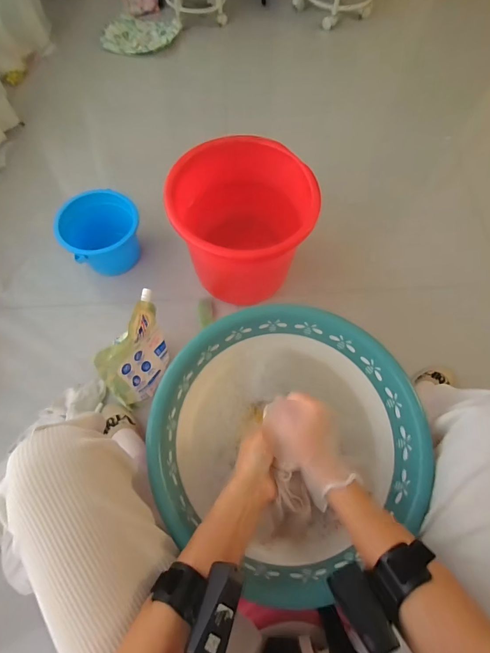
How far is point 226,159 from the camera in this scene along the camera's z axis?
81.0cm

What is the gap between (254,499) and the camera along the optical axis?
402 mm

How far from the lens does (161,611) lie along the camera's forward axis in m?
0.322

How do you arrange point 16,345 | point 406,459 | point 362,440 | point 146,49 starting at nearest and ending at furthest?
1. point 406,459
2. point 362,440
3. point 16,345
4. point 146,49

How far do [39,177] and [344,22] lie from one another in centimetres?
151.7

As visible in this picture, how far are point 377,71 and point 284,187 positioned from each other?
1.482 metres

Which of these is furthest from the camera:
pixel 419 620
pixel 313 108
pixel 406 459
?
pixel 313 108

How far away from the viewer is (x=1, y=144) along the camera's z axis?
1194mm

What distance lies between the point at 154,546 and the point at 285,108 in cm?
202.4

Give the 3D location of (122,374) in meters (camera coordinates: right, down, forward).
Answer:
(-0.246, 0.096, 0.705)

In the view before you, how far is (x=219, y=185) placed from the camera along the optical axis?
847mm

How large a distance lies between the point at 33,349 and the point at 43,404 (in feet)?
0.542

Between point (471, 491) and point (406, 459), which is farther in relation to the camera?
point (406, 459)

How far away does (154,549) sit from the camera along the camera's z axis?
0.390 metres

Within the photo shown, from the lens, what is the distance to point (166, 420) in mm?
477

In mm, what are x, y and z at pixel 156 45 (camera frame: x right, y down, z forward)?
(-370, -1178, 1460)

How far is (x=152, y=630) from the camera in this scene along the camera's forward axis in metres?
0.310

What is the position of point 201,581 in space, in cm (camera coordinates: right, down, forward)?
(-4.2, 24.4, 33.8)

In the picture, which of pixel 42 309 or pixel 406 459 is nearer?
pixel 406 459

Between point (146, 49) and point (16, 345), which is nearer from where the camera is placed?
point (16, 345)

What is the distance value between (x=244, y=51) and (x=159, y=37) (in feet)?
1.433

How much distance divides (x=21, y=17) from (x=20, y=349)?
129.1 centimetres

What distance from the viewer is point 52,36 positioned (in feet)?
4.902
